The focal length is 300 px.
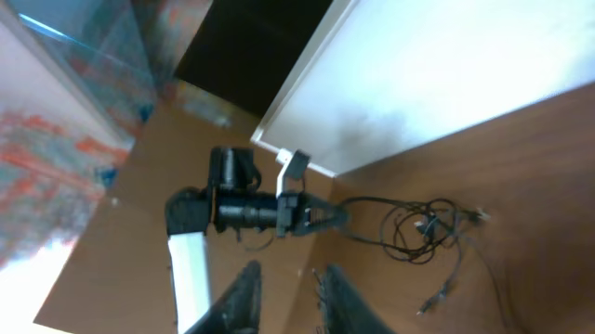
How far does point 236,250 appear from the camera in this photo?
1.126 metres

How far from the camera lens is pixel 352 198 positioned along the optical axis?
41.04 inches

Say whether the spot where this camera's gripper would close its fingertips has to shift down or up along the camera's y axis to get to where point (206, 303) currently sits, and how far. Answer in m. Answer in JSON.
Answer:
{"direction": "down", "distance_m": 0.174}

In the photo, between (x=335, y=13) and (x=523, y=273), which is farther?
(x=335, y=13)

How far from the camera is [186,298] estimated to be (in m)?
0.445

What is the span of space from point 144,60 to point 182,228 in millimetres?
2059

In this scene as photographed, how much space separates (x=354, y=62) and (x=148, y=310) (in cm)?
92.7

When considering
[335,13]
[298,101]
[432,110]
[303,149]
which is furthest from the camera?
[303,149]

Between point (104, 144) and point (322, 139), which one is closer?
point (322, 139)

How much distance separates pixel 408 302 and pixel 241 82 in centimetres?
102.0

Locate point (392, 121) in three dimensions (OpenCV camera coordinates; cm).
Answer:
(23.9, -11.0, 73.6)

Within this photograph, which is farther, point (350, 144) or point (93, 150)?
point (93, 150)

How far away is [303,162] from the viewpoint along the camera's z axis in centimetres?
46.3

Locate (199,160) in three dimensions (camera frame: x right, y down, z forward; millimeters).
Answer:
(-352, -19, 1112)

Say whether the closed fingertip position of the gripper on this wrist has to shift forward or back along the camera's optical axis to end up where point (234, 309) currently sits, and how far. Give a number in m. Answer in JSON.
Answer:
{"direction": "back", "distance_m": 0.032}

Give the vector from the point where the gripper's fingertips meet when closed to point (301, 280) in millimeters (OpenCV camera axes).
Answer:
(26, 400, 1046)

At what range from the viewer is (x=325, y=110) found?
79.4 cm

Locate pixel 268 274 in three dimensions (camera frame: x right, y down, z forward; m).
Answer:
(-0.101, 0.409, 1.138)

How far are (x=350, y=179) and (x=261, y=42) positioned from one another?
63.6 centimetres

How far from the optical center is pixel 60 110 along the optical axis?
5.853 feet

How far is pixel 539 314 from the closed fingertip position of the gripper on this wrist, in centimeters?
46.3

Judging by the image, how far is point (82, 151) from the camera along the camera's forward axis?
205.2 centimetres

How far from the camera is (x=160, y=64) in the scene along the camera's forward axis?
7.041ft

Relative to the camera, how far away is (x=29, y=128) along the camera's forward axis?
6.522 feet

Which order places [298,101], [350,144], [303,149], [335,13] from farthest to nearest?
1. [303,149]
2. [350,144]
3. [298,101]
4. [335,13]

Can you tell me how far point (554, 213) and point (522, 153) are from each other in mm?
125

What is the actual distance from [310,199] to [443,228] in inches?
12.55
